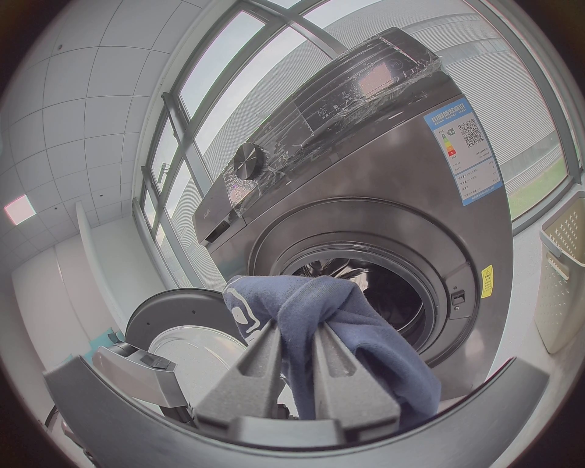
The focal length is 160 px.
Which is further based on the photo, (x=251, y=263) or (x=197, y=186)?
(x=197, y=186)

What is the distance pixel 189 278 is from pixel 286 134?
2790mm

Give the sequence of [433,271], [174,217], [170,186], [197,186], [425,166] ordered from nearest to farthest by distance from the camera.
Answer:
[425,166], [433,271], [197,186], [170,186], [174,217]

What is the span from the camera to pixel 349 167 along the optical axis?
0.577 ft

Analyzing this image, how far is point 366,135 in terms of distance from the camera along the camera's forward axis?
15.2 centimetres

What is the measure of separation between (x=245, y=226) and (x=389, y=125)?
0.274 m

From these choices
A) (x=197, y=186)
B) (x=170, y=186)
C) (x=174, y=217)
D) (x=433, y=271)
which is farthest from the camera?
(x=174, y=217)

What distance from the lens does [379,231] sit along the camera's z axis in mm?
195

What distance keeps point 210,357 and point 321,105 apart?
0.481 m

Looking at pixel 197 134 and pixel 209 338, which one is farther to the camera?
pixel 197 134

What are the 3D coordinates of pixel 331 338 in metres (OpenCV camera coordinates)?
(0.018, 0.050, 0.066)

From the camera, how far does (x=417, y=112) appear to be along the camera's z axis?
0.116m

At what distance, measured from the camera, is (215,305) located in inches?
12.47

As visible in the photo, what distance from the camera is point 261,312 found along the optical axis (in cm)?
8.8

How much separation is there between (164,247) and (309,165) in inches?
143.40

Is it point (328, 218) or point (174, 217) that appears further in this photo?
point (174, 217)

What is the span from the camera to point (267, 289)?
0.287 feet

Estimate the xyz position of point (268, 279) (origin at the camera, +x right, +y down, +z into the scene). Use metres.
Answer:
(-0.015, 0.029, 0.096)

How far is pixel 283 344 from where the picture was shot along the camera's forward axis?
6.8 cm

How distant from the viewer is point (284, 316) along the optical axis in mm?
72

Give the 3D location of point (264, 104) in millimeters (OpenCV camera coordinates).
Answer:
(-204, -932, 937)

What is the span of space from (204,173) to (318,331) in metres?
1.714

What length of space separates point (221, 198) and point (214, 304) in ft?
0.768
